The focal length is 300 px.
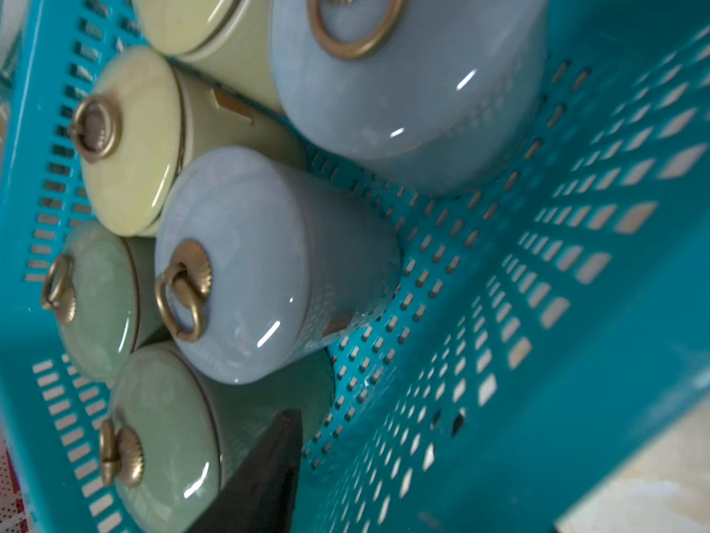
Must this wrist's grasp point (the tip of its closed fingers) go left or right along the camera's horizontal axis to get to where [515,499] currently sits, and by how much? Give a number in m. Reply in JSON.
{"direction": "right", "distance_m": 0.026}

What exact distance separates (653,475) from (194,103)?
0.239 meters

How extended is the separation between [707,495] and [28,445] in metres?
0.361

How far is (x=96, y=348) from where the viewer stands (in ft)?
0.540

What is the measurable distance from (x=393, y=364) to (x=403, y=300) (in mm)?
35

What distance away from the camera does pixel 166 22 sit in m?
0.117

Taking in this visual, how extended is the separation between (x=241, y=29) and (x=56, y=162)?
15.6 centimetres

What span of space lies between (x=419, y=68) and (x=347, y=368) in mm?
154

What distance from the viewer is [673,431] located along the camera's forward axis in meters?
0.117

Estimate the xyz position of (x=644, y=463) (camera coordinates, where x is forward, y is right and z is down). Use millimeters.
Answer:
(121, 120, 76)

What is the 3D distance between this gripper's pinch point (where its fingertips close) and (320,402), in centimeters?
9.2

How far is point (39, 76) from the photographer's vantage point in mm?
151

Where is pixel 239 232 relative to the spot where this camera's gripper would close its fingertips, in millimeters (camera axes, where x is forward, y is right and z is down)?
(12, -44, -61)

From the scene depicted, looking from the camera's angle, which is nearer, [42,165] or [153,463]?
[153,463]

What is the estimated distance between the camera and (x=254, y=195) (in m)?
0.106

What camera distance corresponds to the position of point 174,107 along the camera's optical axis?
125 millimetres

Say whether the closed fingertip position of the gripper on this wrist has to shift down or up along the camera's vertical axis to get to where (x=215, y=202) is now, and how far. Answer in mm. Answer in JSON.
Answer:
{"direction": "up", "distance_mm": 72}

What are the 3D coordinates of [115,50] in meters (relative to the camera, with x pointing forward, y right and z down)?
(0.156, -0.124, -0.104)

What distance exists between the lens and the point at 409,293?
16.8cm

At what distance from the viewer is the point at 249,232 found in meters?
0.106

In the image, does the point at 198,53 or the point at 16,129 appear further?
the point at 16,129

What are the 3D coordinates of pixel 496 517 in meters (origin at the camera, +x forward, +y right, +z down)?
(0.056, 0.027, 0.044)

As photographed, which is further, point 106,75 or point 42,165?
point 42,165

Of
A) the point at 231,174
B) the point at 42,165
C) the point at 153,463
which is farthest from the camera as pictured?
the point at 42,165

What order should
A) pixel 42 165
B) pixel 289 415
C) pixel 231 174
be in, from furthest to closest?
pixel 42 165
pixel 231 174
pixel 289 415

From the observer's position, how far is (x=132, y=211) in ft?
0.454

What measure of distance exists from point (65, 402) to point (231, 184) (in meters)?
0.245
